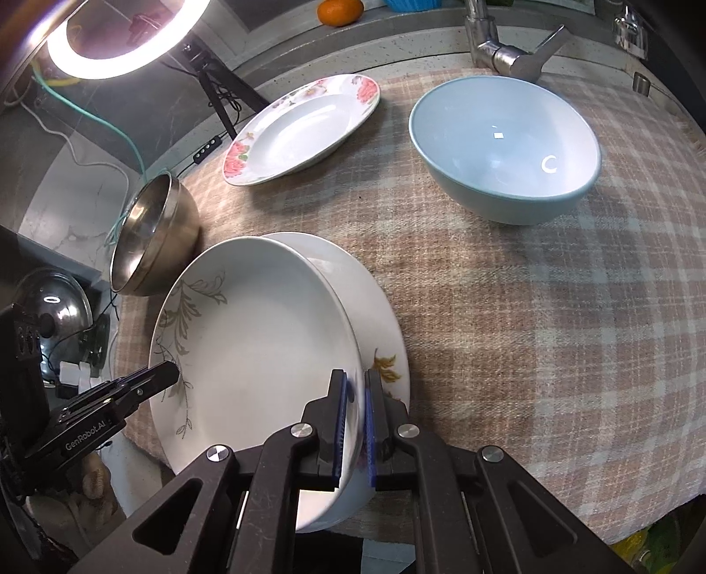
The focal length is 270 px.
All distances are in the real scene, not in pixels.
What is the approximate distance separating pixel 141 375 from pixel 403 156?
0.852 feet

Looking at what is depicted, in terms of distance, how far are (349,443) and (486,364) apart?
0.276 feet

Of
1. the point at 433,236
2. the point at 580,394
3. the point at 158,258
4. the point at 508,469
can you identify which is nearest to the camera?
the point at 508,469

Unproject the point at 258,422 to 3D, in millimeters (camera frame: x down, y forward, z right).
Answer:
(73, 154, -60)

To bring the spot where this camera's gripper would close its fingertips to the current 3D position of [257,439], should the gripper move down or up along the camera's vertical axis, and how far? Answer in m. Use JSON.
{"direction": "down", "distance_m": 0.048}

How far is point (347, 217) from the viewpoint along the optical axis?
0.628 ft

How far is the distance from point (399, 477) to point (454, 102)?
0.194 metres

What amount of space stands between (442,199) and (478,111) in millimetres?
69

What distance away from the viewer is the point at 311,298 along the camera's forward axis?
0.144 meters

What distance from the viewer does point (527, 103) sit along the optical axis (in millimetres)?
109

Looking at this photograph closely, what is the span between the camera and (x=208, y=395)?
17.3cm

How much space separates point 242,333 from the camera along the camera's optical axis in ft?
0.562

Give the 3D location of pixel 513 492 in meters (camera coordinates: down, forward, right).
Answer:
(0.050, 0.051, 0.043)

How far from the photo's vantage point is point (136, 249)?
257 millimetres

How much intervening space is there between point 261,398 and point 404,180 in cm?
18.0

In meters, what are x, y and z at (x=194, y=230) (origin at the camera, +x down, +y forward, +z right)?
(-0.080, 0.244, -0.169)

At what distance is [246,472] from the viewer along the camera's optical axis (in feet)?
0.208

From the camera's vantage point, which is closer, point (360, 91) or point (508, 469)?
point (508, 469)

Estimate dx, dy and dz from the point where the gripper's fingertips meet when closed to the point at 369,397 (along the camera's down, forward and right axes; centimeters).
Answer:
(-0.2, -3.1, 0.5)

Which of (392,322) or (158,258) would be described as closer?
(392,322)

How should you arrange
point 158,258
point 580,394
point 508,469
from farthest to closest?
point 158,258 → point 580,394 → point 508,469

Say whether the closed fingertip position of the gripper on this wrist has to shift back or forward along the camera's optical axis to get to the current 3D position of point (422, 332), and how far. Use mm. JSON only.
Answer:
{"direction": "forward", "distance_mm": 25}

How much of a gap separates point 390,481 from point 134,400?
0.171m

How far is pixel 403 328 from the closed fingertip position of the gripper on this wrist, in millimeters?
47

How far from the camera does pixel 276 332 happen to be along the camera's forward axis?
0.523 feet

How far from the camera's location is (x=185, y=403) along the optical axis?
17.2 cm

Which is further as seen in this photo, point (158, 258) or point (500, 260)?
point (158, 258)
